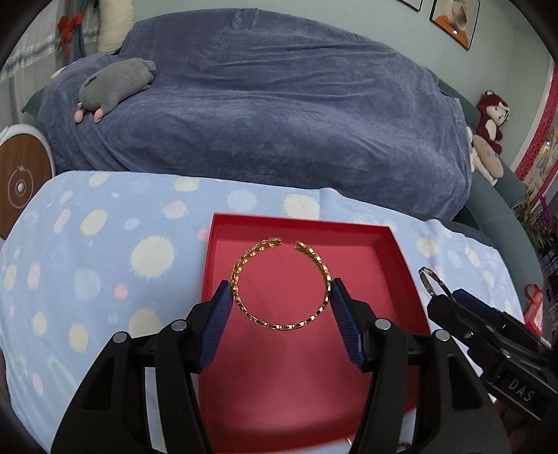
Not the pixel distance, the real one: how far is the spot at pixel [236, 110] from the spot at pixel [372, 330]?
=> Roughly 79.3 centimeters.
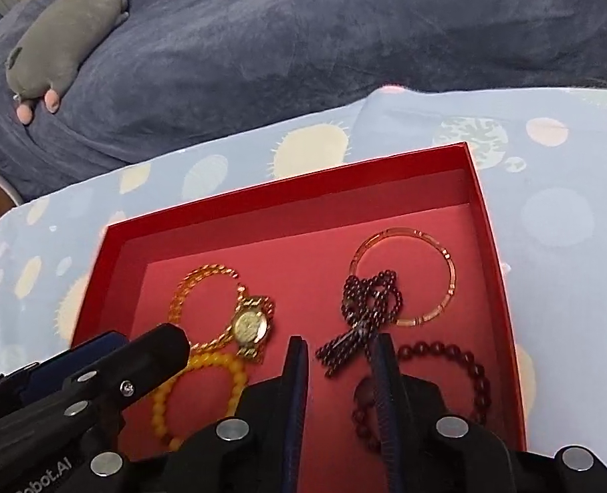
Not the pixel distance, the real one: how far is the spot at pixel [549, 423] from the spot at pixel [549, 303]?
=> Roughly 6.0 centimeters.
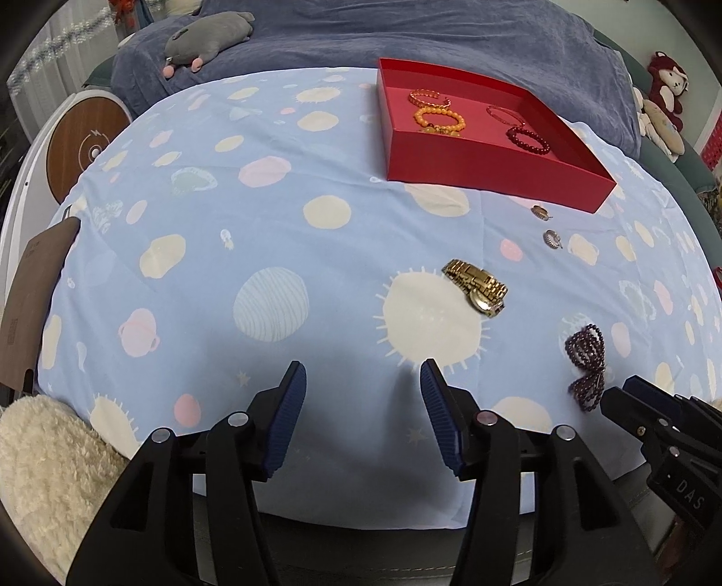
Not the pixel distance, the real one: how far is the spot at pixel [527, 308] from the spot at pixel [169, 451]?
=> Roughly 20.0 centimeters.
